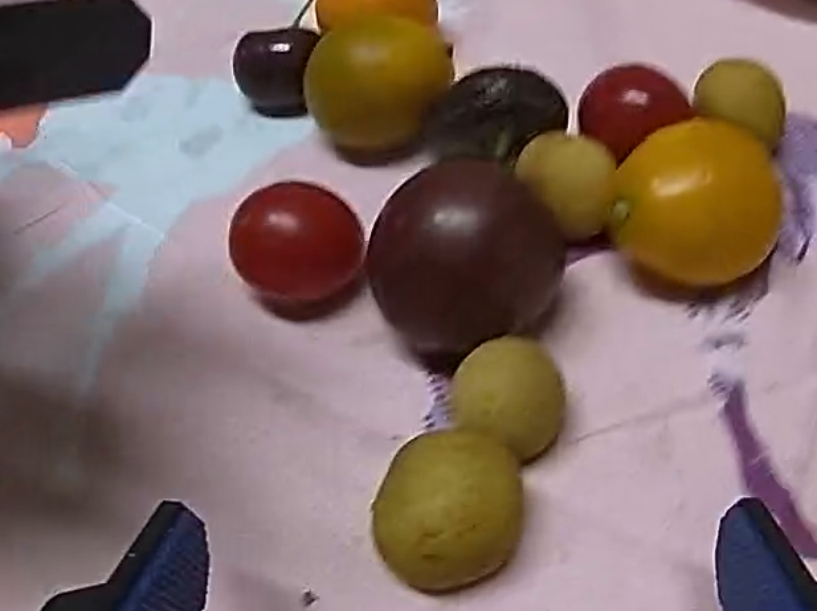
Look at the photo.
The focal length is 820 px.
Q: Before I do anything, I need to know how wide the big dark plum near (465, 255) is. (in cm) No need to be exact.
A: 4 cm.
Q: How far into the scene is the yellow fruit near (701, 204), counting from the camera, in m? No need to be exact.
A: 0.17 m.
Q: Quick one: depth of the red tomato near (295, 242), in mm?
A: 176 mm.
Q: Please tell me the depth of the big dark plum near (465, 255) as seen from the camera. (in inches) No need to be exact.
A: 6 in.
